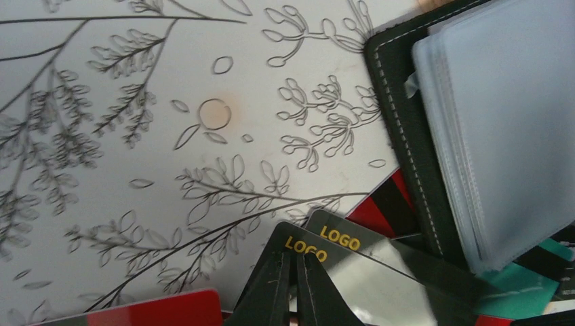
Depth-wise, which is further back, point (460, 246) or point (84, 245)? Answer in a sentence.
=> Between point (460, 246) and point (84, 245), the more distant from the lens is point (460, 246).
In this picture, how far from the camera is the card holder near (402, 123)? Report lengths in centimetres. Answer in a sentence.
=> In camera coordinates, the card holder near (402, 123) has a depth of 10.0 centimeters.
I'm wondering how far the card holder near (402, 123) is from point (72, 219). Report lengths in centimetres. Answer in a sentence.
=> Between point (72, 219) and the card holder near (402, 123), the distance is 10.3 centimeters.
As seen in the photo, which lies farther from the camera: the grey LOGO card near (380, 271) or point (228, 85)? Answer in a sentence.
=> Of the grey LOGO card near (380, 271) and point (228, 85), the one with the larger depth is the grey LOGO card near (380, 271).
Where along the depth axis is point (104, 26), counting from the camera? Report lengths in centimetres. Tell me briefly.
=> From the lens, point (104, 26) is about 7.1 centimeters away.
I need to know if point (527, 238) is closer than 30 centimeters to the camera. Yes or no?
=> Yes.
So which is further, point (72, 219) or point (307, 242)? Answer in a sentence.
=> Out of point (72, 219) and point (307, 242), the one further from the camera is point (307, 242).
